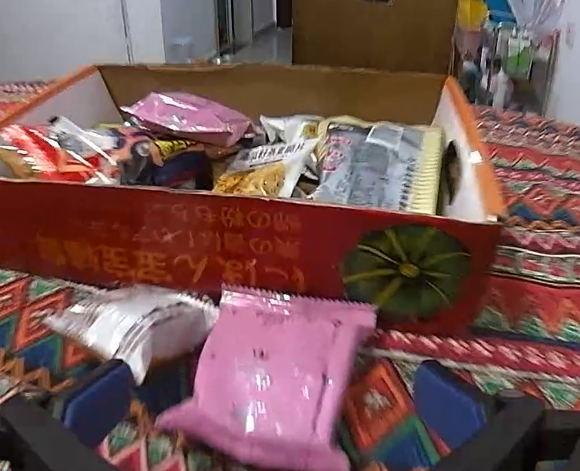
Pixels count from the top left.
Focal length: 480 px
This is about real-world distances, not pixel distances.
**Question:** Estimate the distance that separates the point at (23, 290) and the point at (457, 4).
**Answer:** About 1.038m

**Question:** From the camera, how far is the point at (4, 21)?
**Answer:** About 2.697m

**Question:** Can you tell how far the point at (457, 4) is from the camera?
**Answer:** About 0.949m

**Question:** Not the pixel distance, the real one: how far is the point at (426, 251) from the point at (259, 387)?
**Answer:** About 0.090m

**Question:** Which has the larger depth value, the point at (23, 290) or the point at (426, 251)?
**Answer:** The point at (23, 290)

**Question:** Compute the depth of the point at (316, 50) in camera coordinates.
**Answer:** About 1.068m

